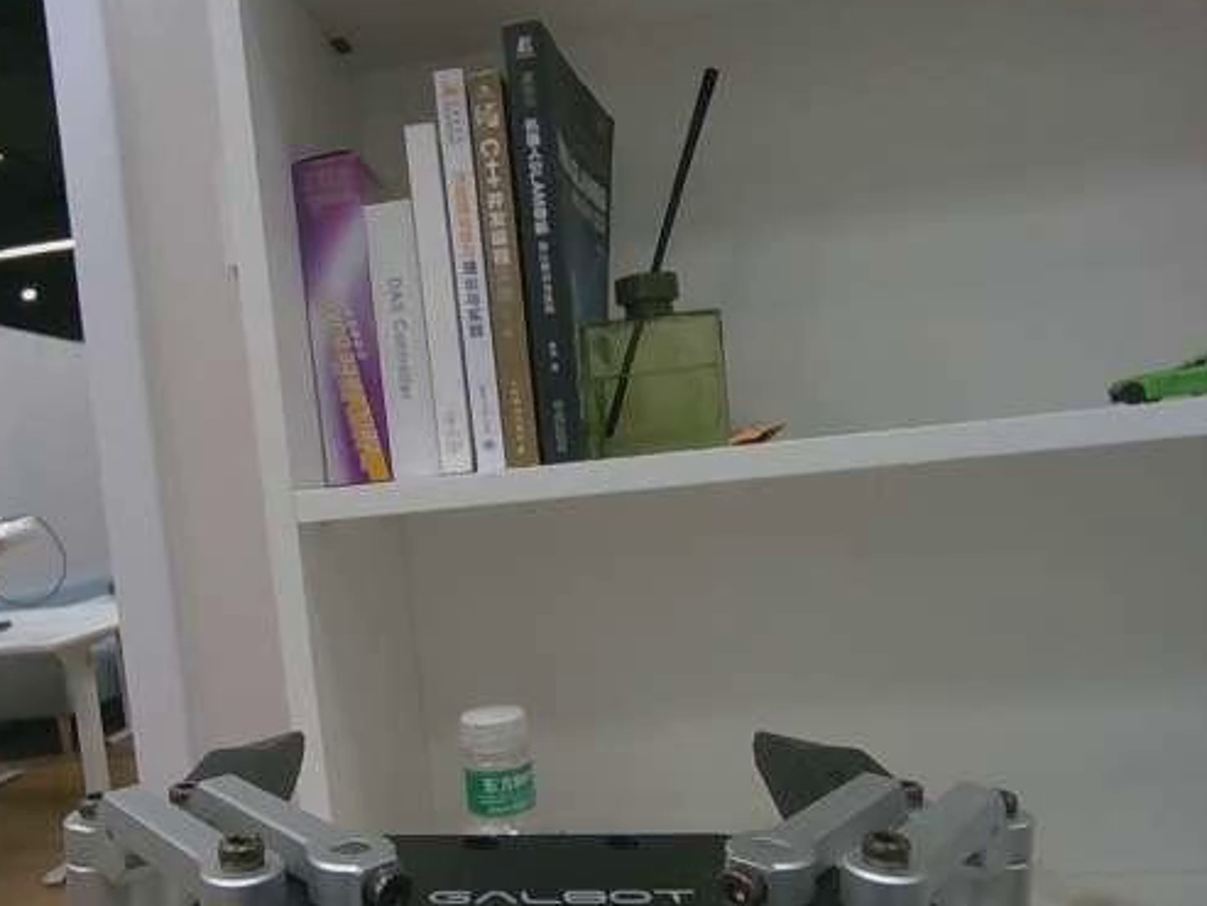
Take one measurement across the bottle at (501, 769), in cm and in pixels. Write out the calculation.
Actual size ≈ 3.8 cm
Edges: (466, 773), (531, 767)
Size in the image = √((531 - 466)² + (773 - 767)²) = 65 px
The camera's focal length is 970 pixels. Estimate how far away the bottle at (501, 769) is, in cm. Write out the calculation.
Distance from the camera = focal length × actual size / size in the image = 970 × 3.8 / 65 = 56.7 cm
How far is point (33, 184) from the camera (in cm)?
655.1
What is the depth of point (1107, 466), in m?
0.69
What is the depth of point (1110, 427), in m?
0.47
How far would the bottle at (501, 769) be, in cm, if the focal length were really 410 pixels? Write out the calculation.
Distance from the camera = focal length × actual size / size in the image = 410 × 3.8 / 65 = 24.0 cm
